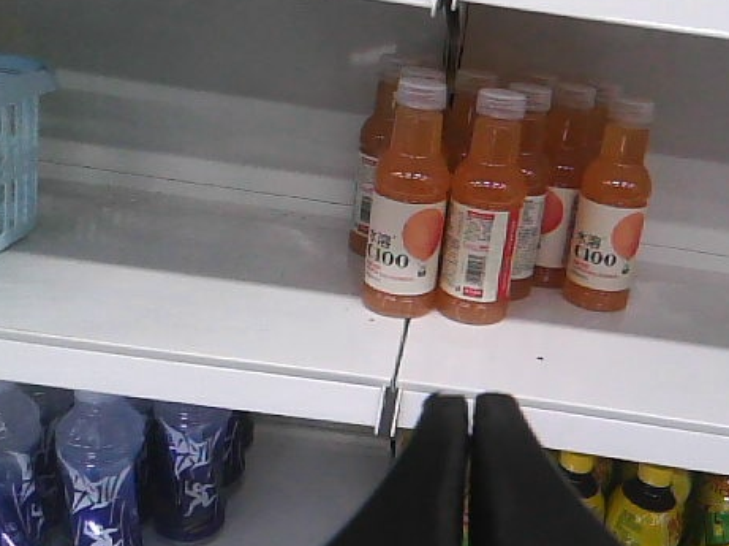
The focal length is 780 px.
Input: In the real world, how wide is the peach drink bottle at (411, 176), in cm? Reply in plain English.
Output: In reality, the peach drink bottle at (411, 176) is 5.8 cm wide.
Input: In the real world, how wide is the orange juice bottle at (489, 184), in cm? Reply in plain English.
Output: In reality, the orange juice bottle at (489, 184) is 5.6 cm wide.
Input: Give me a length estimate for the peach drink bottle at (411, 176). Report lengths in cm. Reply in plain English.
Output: The overall length of the peach drink bottle at (411, 176) works out to 20.0 cm.
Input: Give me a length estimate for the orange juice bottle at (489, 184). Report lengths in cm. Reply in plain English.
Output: The longest visible dimension of the orange juice bottle at (489, 184) is 19.7 cm.
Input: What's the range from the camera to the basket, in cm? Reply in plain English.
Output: In camera coordinates, the basket has a depth of 61.0 cm.
